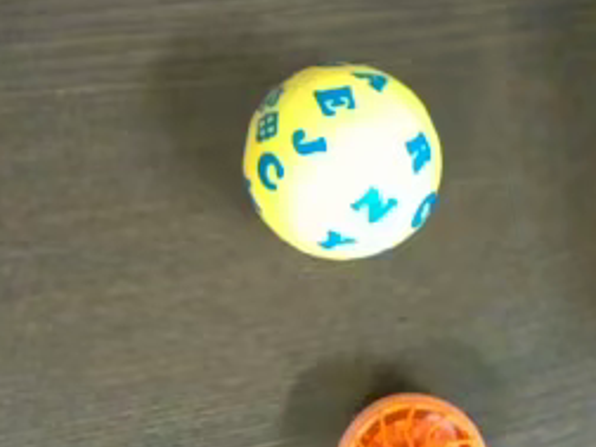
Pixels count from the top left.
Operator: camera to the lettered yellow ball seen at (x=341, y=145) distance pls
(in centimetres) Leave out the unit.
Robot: 23.2
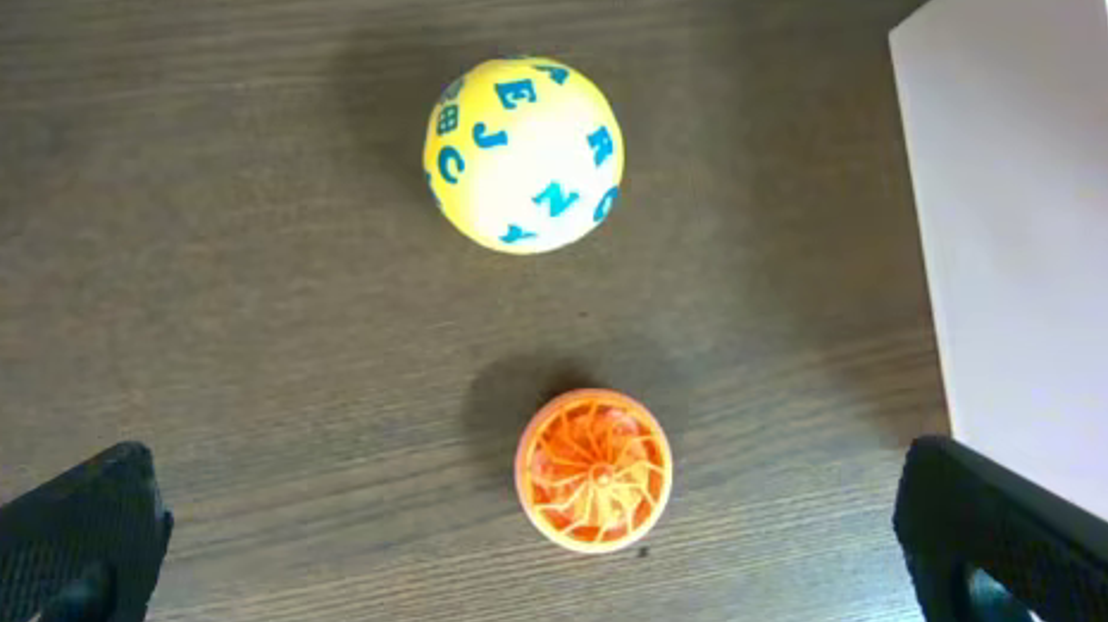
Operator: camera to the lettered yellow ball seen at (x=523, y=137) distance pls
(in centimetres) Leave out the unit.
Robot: 23.2
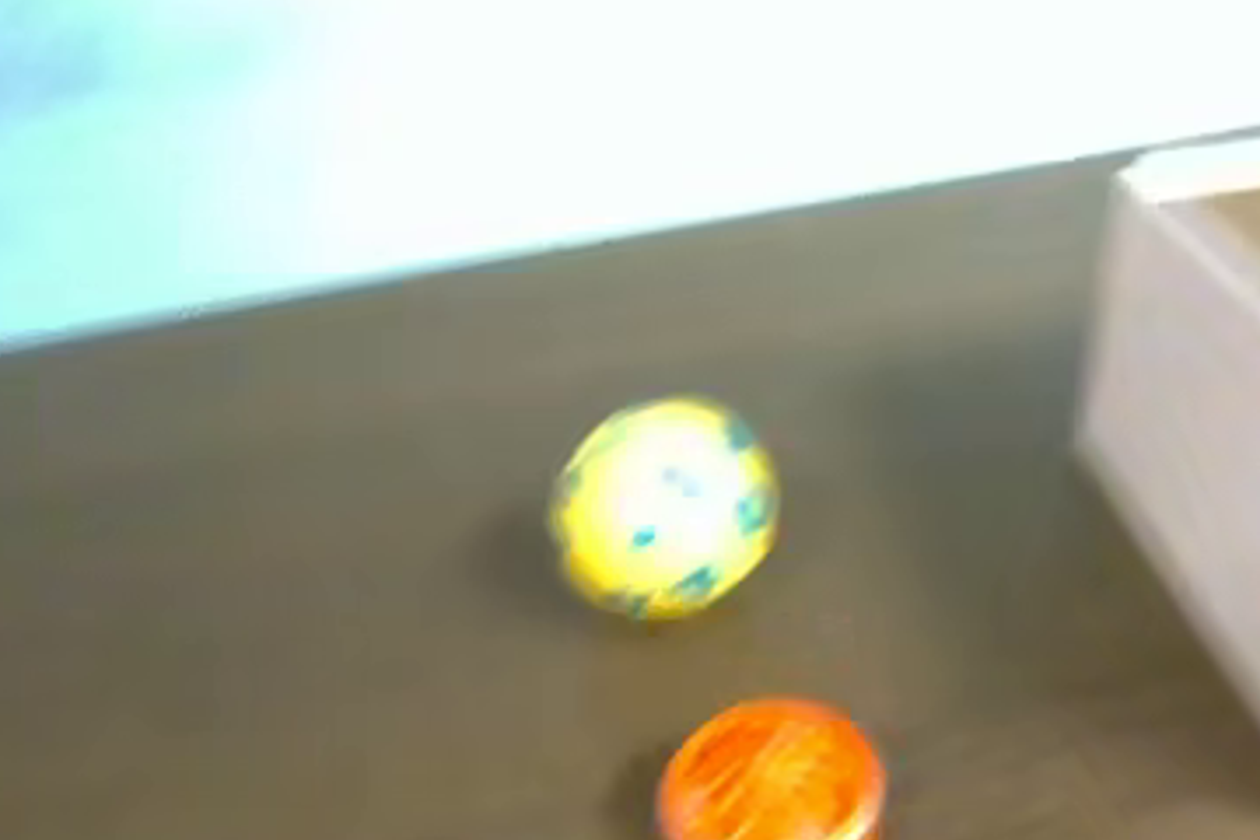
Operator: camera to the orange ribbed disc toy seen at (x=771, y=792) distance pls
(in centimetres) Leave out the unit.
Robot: 27.6
